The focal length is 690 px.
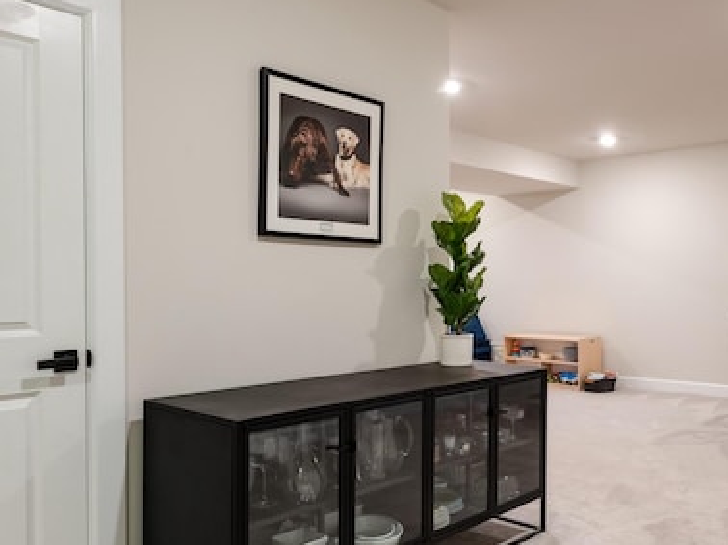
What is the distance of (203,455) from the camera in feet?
6.85

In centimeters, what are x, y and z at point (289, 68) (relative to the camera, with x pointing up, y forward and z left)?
(79, 283, 27)

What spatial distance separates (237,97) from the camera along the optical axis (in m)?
2.67

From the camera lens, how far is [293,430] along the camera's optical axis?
220cm

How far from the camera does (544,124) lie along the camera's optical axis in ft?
19.3

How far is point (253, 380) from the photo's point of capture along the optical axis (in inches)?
105

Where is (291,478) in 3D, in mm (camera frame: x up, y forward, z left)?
(-658, 2221, 224)

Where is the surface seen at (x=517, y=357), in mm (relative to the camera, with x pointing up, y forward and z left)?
(-978, 7793, -1771)

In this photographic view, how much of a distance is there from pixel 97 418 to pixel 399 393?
96 cm

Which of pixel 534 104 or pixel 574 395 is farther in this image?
pixel 574 395

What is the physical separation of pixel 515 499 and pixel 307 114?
5.94 feet

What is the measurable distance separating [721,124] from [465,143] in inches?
87.5

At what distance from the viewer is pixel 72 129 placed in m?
2.28

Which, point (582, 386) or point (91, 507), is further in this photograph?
point (582, 386)

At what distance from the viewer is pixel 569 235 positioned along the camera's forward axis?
299 inches

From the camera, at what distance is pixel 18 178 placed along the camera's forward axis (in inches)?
86.3

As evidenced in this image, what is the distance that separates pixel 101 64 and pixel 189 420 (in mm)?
1133

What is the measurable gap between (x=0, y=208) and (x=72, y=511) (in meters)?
0.93

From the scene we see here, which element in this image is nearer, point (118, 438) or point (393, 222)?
point (118, 438)

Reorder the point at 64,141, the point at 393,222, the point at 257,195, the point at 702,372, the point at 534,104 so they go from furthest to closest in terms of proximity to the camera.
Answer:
the point at 702,372
the point at 534,104
the point at 393,222
the point at 257,195
the point at 64,141

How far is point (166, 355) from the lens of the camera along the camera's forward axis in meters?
2.45

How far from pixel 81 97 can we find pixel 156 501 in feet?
4.20

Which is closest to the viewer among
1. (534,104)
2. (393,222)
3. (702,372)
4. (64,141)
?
(64,141)
